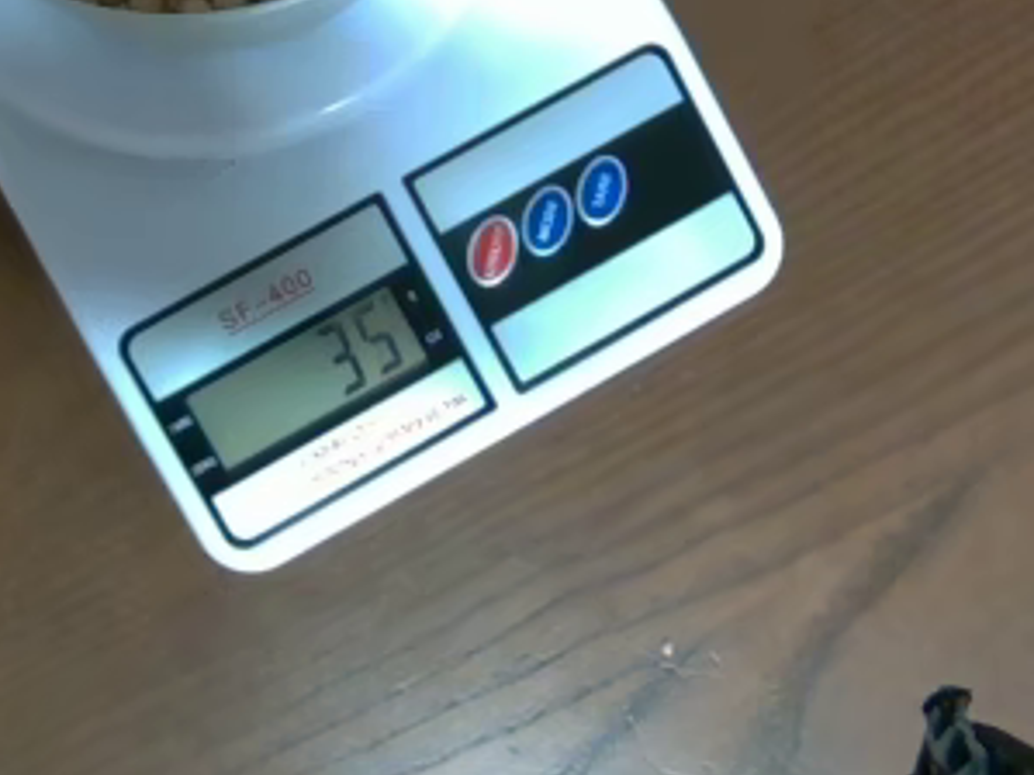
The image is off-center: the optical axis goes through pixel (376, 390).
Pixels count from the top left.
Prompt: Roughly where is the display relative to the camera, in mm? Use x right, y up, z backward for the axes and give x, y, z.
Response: (-5, 9, -252)

